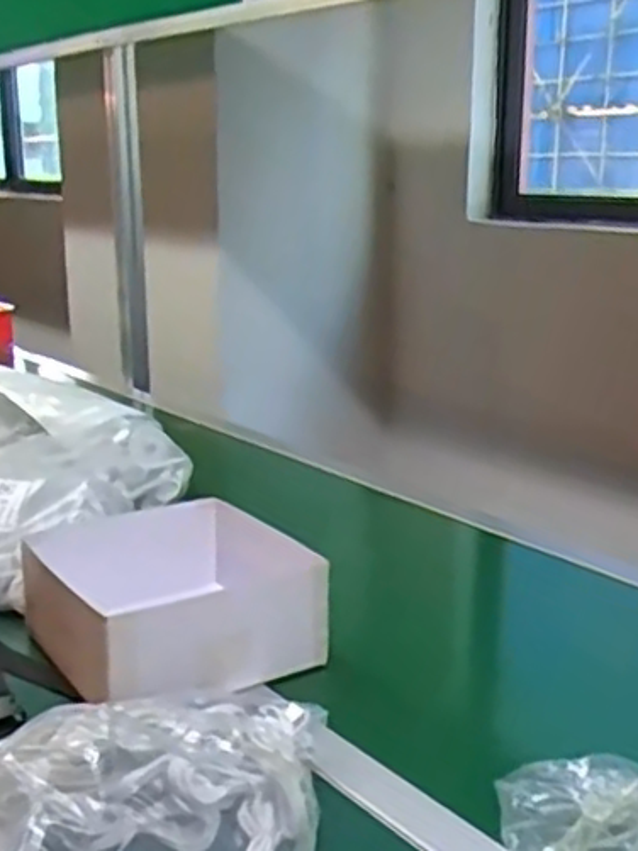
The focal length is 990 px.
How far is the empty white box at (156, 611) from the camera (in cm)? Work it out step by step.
Endpoints: (25, 611), (328, 584)
True span ≈ 26.9 cm
Span in the image = √((328 - 25)² + (611 - 584)²) = 304 px
Distance = focal length · true span / span in the image = 990 · 26.9 / 304 = 87.6 cm
